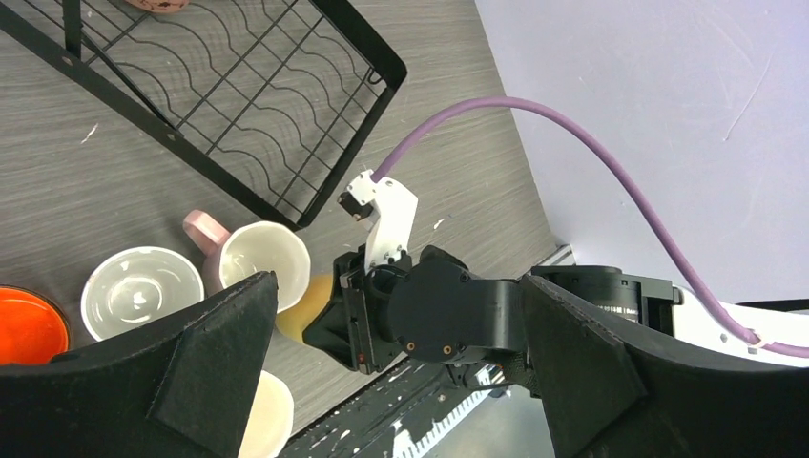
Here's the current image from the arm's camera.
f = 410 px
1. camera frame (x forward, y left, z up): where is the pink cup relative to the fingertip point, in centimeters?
(22.9, 12.8, 0.3)
